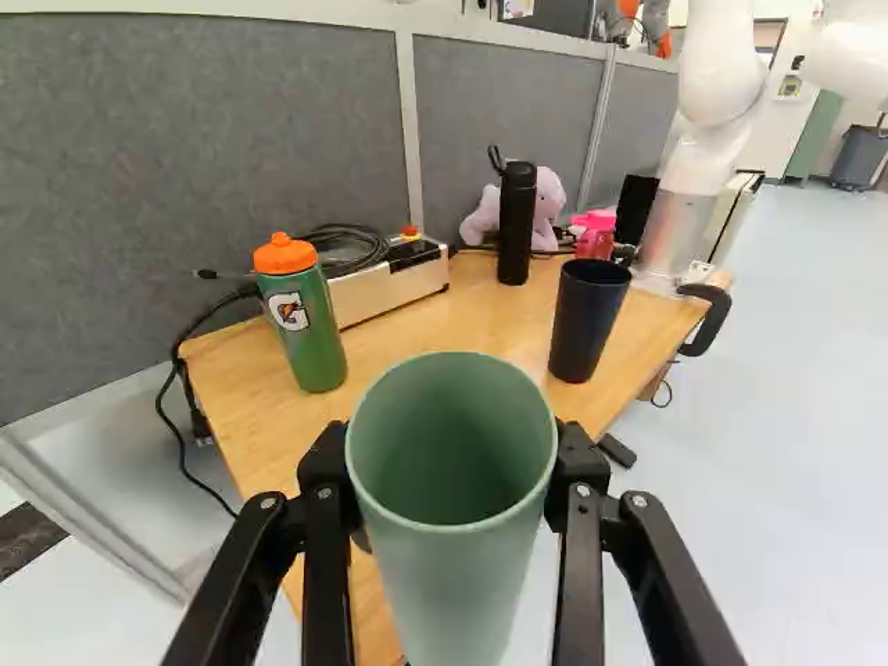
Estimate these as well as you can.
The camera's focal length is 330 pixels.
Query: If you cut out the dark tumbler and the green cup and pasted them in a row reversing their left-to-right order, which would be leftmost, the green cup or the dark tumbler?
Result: The dark tumbler.
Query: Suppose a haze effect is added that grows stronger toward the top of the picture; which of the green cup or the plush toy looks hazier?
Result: The plush toy.
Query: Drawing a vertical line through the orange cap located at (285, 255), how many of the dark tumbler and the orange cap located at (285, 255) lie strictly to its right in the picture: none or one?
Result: One.
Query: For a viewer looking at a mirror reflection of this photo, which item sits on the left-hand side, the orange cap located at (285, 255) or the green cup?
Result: The green cup.
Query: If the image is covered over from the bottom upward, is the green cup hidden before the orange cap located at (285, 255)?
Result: Yes.
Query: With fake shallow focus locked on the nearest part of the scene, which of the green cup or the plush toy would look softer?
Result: The plush toy.
